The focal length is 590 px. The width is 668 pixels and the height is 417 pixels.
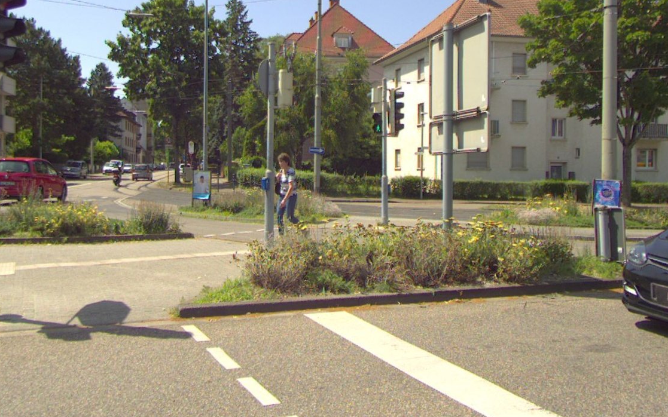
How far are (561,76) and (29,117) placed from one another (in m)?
43.9

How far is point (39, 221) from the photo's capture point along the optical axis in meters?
10.00

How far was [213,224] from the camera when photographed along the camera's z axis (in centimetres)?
1315

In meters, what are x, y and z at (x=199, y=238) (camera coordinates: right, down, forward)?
(-2.46, 0.54, 10.55)

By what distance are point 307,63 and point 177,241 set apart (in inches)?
1022

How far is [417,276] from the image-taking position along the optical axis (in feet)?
24.2

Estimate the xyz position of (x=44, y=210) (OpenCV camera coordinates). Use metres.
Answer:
(-5.25, 0.05, 10.11)

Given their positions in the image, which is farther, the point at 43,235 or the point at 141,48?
the point at 141,48

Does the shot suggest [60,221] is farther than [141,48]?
No

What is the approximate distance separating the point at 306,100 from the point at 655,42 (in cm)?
1728

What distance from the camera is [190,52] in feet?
127

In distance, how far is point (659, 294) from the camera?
5995 millimetres

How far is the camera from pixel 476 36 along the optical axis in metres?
7.97

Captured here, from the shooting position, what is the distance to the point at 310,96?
34.5 m

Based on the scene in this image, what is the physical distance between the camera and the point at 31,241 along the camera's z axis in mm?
9407

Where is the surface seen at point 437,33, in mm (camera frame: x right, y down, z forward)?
(1513, -2513, 8923)

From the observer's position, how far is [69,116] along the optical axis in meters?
54.5

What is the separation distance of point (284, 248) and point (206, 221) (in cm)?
752

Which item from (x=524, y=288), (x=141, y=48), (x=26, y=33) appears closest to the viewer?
(x=524, y=288)

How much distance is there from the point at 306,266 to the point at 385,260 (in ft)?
3.37

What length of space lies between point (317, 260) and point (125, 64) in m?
37.5

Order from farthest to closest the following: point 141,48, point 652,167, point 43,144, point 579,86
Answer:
point 43,144 > point 652,167 > point 141,48 > point 579,86
